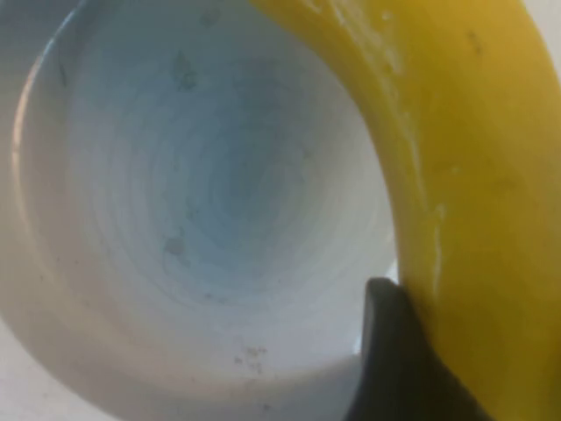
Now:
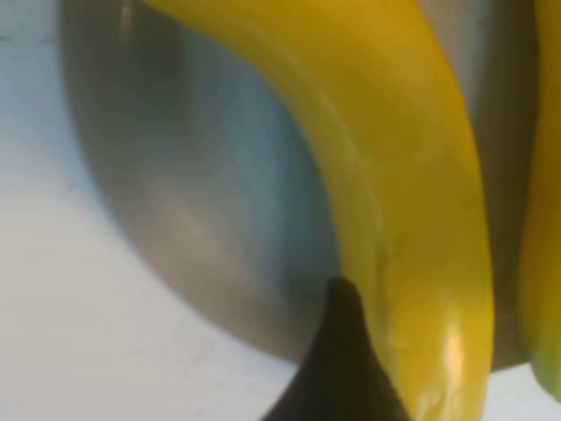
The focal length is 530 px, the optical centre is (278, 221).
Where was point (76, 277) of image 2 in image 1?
out of view
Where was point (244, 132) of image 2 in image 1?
[121, 193]
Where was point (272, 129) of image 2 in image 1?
[145, 194]
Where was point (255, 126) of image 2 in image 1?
[131, 189]
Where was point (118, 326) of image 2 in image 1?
out of view
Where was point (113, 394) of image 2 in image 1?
out of view
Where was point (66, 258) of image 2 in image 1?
out of view
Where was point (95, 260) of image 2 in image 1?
out of view
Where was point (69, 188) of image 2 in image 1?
out of view
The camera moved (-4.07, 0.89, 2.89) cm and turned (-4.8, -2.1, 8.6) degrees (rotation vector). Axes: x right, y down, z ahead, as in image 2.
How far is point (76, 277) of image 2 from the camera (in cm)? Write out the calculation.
Match in image 1: out of view, so can't triangulate
Estimated depth ≈ 18.0 cm
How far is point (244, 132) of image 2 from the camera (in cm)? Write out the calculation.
Match in image 1: (121, 193)
Lens distortion: small
Corrected for the turn = (121, 193) rotated by (4.8, 2.1, -8.6) degrees = (135, 171)
Disparity in x = 135 - 244 = -109 px
Pixels from centre = 135 - 278 = -143 px
Depth = (focal length * move right - pixels from centre * move ahead) / disparity = (530 * (-4.07) - (-143) * 2.89) / (-109) = (-2157.1 - (-413.27)) / (-109) = -1743.83 / (-109) = 16.0 cm
